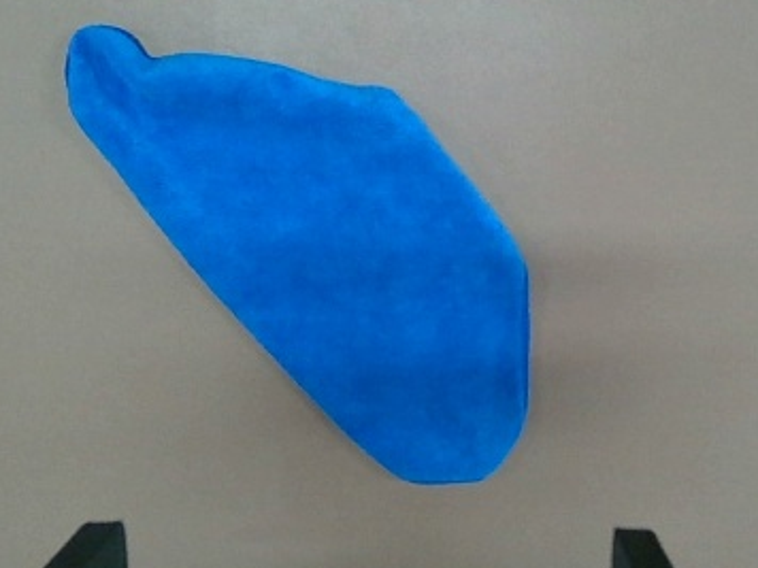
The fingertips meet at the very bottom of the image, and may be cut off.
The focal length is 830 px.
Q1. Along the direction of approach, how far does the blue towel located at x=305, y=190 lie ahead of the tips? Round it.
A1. around 37 cm

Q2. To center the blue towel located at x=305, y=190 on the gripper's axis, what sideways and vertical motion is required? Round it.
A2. 7 cm to the left; 5 cm up

